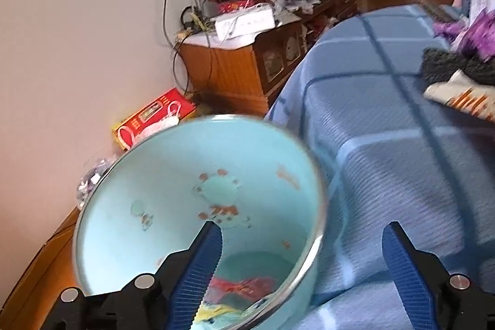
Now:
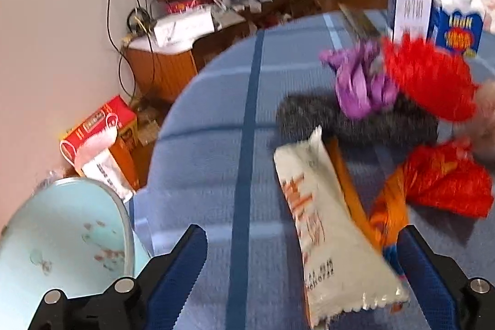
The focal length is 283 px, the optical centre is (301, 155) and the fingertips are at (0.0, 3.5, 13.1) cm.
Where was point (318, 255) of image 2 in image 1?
out of view
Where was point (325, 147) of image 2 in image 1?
[470, 80]
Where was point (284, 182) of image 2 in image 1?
[451, 99]
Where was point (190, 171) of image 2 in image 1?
[360, 97]
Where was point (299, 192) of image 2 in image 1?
[473, 98]
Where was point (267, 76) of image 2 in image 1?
[386, 44]
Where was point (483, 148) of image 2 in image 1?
out of view
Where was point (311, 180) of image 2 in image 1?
[480, 89]
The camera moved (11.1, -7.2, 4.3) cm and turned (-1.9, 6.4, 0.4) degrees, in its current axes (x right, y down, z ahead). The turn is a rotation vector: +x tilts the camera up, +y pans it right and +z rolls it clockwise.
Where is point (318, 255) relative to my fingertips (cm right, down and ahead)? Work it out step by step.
In image 1: out of view, so can't triangulate
Depth ≈ 10.3 cm
Right of the camera ≈ 0.6 cm
Down from the camera ≈ 3.8 cm
From the fingertips = (right, down, depth) - fingertips = (0.6, 3.8, 10.3) - (0.0, 3.5, 13.1) = (0.6, 0.3, -2.8) cm
Is that point where the fingertips would close? maybe
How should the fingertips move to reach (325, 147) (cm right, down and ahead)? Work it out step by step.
In image 1: (470, 80)
Lens distortion: too large to triangulate
Depth ≈ 20.5 cm
Right of the camera = (x - centre x) * depth / focal length = (325 - 301) * 20.5 / 283 = 1.7 cm
Down from the camera = (y - centre y) * depth / focal length = (147 - 155) * 20.5 / 283 = -0.6 cm
From the fingertips = (right, down, depth) - fingertips = (1.7, -0.6, 20.5) - (0.0, 3.5, 13.1) = (1.7, -4.1, 7.4) cm
Is that point where the fingertips would close? no
